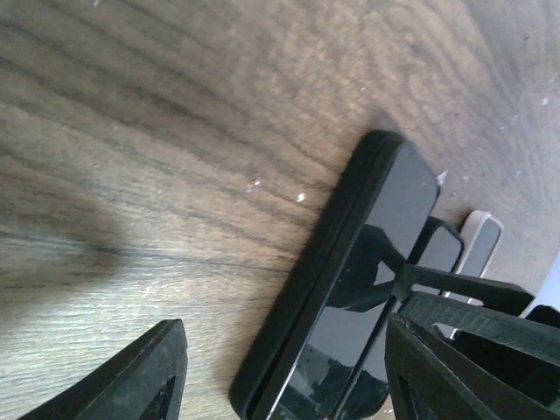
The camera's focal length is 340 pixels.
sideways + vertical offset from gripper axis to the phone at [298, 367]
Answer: Right 0.6 centimeters, then down 5.7 centimeters.
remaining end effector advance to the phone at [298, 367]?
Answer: About 3.9 centimeters.
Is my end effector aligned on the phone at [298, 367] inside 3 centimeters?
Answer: no
